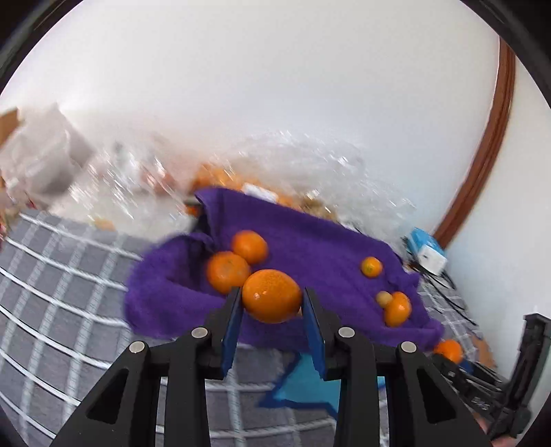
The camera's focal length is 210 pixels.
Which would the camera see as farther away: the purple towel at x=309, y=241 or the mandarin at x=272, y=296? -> the purple towel
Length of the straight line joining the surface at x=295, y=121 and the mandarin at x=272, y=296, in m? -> around 0.381 m
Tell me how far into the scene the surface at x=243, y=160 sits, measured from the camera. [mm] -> around 355 mm
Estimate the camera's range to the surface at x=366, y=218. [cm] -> around 42.5 cm
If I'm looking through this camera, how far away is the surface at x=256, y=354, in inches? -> around 6.2 in
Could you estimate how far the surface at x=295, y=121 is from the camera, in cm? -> around 37.6 cm
